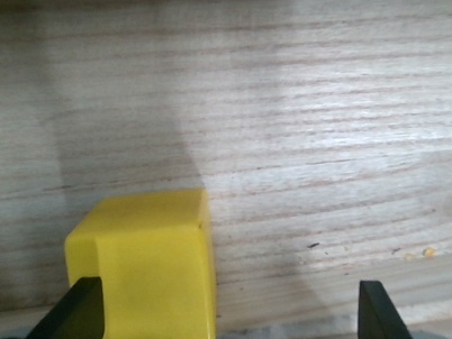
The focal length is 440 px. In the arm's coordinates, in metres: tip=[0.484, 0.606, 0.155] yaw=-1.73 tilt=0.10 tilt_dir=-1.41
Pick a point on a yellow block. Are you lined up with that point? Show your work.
Yellow block: pixel (146, 244)
Where the gripper would land: (231, 252)
Gap right in the image ≈ -0.031 m
Gap up in the image ≈ 0.022 m
Image right, in the arm's axes = (cos(yaw), sin(yaw)) = (cos(-1.73), sin(-1.73)) = (-0.159, -0.987)
Image up, in the arm's axes = (-sin(yaw), cos(yaw)) = (0.987, -0.159)
Move = gap right * image right + gap up * image up = -0.031 * (-0.159, -0.987) + 0.022 * (0.987, -0.159) = (0.027, 0.027) m
Goal = tip + move = (0.484, 0.606) + (0.027, 0.027) = (0.511, 0.633) m
Distance to move = sqrt(0.027^2 + 0.027^2) = 0.038 m
Lined up (within 0.02 m)? 0.038 >= 0.02, so no
